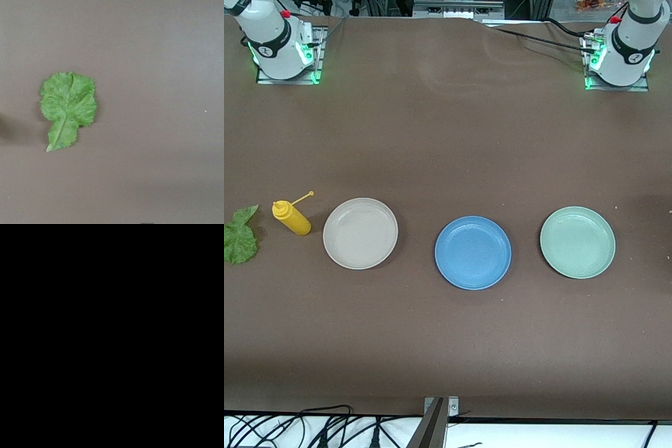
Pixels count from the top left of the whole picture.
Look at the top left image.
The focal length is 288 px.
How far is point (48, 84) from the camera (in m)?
0.571
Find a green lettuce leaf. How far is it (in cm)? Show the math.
Pixel: (69, 106)
Edges: (65, 72), (72, 144)
Size in the image = sqrt((72 - 65)**2 + (144 - 72)**2) = 72 px
True size ~ 14.4 cm
Depth = focal length * true size / size in the image = 288 * 14.4 / 72 = 57.6 cm
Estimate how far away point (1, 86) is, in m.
0.583
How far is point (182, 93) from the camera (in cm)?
58.7
